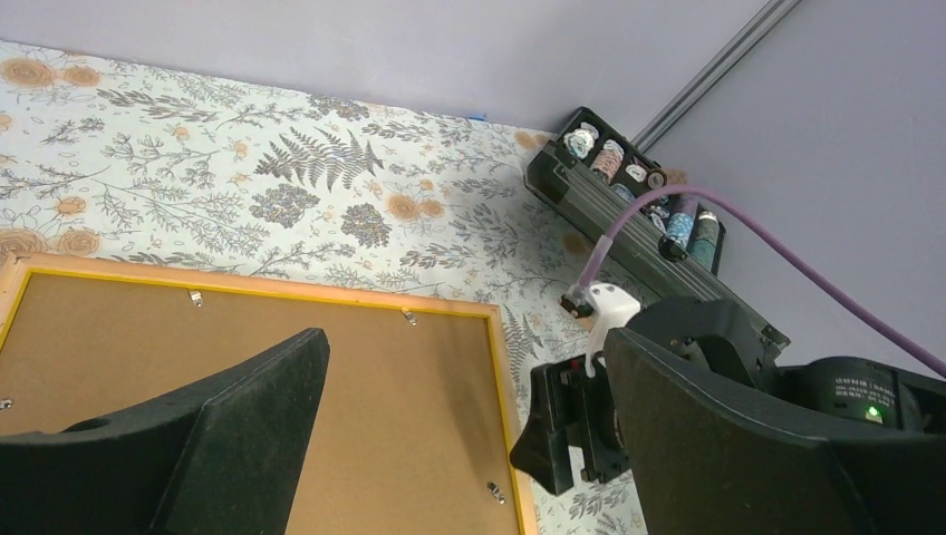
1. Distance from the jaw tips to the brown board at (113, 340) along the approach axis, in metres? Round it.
0.12 m
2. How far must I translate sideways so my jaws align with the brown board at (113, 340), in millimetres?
left 287 mm
